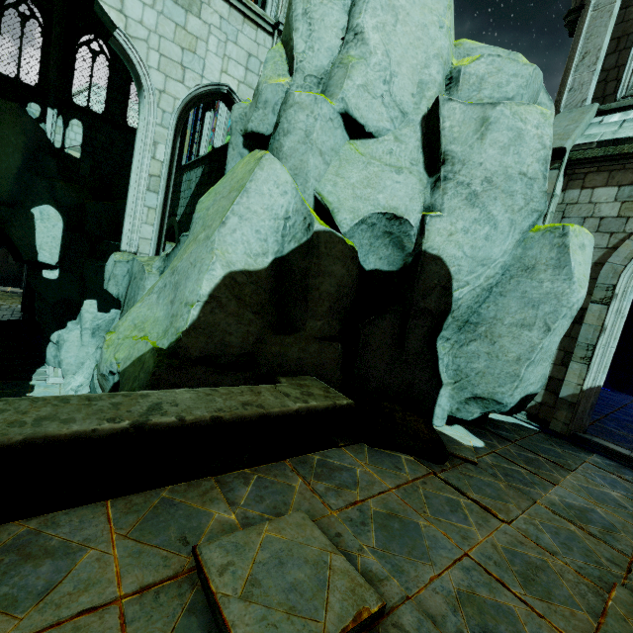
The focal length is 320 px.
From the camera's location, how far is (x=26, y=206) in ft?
54.0

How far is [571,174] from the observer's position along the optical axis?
7.33 m

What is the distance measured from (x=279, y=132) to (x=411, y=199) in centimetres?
239

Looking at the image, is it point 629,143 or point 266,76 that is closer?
point 266,76

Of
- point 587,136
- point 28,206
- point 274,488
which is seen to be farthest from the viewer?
point 28,206

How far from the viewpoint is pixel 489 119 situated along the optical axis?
191 inches

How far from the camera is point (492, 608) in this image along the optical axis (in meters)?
2.55

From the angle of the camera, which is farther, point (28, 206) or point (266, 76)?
point (28, 206)

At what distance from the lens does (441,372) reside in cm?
588

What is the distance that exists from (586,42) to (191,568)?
41.1 ft

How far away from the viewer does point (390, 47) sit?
207 inches

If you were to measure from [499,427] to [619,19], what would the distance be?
996 cm

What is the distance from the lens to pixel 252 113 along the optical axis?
18.0ft

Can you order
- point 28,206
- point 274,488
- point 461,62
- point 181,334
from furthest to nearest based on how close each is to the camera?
point 28,206 → point 461,62 → point 181,334 → point 274,488

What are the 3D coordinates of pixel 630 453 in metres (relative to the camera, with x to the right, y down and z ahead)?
(6.23, 2.72, 6.28)

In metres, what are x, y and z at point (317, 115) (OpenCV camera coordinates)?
(0.02, -3.09, 4.85)

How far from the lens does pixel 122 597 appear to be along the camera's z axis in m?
2.03

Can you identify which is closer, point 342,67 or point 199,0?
point 342,67

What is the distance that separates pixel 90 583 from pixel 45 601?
23 centimetres

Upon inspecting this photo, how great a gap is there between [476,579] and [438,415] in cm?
329

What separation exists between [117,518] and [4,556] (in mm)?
653

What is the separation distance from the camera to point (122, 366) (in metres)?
4.83

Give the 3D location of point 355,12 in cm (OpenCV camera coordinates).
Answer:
(63, -492, 512)
